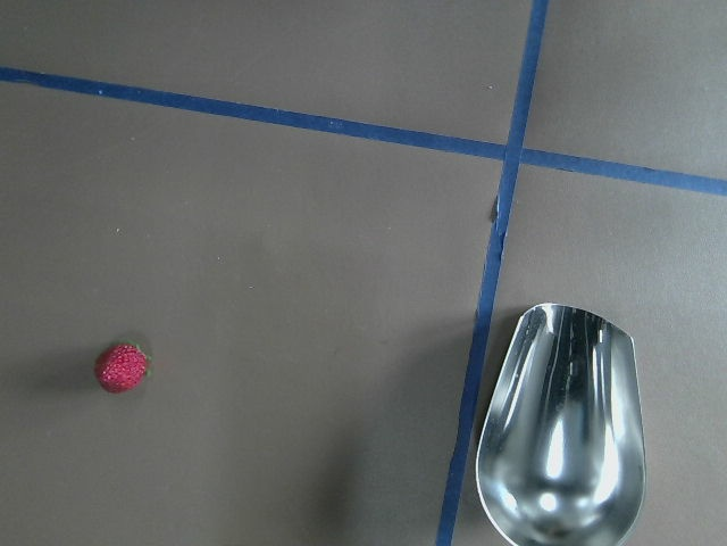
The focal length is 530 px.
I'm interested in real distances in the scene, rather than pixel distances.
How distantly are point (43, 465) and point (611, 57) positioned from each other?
47.8 cm

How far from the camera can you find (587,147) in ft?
1.142

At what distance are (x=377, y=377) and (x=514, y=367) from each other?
89mm

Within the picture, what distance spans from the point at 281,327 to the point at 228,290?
0.044 m

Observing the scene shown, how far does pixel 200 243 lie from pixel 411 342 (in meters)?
0.160

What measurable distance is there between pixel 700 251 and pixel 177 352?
35.6 cm

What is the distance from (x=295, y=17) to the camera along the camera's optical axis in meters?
0.361

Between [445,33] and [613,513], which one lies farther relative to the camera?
[445,33]

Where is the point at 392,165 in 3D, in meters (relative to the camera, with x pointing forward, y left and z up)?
(0.356, -0.019, 0.072)

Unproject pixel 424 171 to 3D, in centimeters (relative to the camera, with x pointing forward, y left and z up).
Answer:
(35.4, -4.0, 6.7)

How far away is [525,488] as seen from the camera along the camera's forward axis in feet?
1.064

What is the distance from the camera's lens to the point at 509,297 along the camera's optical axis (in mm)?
350

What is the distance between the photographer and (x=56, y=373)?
36.7cm

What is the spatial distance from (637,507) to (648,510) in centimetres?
3.4

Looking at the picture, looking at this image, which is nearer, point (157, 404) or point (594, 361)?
point (594, 361)

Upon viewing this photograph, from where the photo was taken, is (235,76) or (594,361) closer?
(594,361)

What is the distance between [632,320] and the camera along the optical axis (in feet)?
1.133

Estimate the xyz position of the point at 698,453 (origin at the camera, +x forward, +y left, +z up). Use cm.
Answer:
(34.1, -21.7, -11.9)

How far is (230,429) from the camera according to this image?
0.360 meters

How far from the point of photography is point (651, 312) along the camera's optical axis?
344 millimetres

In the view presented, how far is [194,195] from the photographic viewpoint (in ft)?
1.192
